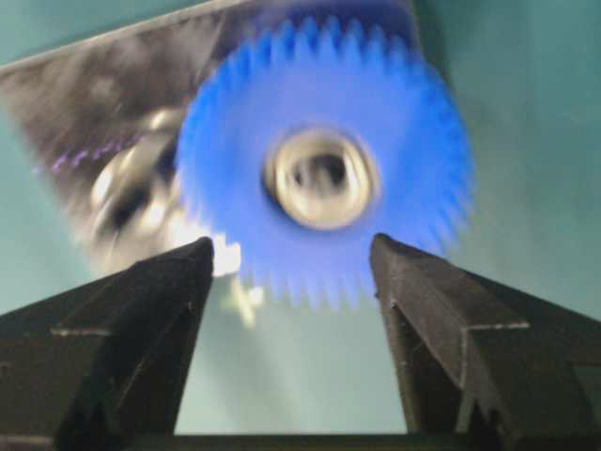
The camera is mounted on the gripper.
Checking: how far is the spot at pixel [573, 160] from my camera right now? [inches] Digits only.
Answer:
10.2
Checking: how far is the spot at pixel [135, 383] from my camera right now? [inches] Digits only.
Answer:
4.8
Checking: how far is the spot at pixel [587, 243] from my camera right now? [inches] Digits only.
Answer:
11.1
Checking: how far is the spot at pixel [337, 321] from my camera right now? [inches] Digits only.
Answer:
12.5
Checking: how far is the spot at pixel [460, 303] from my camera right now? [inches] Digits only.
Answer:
4.0
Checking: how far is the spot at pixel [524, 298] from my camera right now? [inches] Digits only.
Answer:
4.1
